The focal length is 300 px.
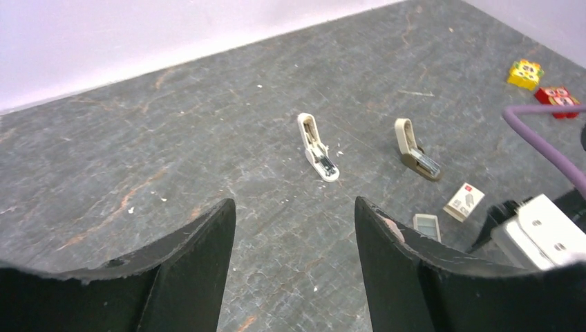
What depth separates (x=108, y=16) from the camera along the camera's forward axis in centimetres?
55.2

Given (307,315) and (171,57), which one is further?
(171,57)

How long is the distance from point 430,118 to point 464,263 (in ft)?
1.719

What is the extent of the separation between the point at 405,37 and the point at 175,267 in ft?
2.493

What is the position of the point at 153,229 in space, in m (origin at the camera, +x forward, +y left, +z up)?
(0.418, 0.203, -0.088)

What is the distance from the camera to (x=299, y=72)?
0.620 m

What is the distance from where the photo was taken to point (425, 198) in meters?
0.444

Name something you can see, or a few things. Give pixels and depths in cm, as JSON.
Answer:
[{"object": "white stapler", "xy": [318, 146], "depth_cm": 47.3}, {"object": "dark-based stapler", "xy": [418, 149], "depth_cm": 46.8}]

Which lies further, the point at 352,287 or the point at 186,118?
the point at 186,118

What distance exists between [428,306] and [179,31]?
703 millimetres

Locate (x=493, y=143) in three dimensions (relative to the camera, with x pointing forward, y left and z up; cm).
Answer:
(50.7, -33.5, 4.0)

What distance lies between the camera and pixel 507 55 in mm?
656

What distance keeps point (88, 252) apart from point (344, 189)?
367 mm

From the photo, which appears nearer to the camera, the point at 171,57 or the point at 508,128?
the point at 508,128

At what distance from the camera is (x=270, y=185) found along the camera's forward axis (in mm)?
460

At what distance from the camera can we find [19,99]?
22.61 inches

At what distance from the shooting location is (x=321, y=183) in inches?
18.14

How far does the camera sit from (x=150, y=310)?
63 mm
